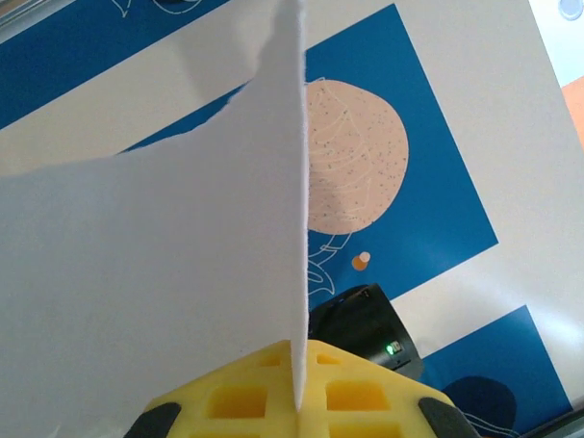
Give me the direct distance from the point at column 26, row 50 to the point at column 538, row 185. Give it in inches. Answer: 32.0 inches
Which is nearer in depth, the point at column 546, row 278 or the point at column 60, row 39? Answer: the point at column 60, row 39
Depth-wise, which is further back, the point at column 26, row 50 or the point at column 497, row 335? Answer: the point at column 497, row 335
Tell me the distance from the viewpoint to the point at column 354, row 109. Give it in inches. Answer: 22.8 inches
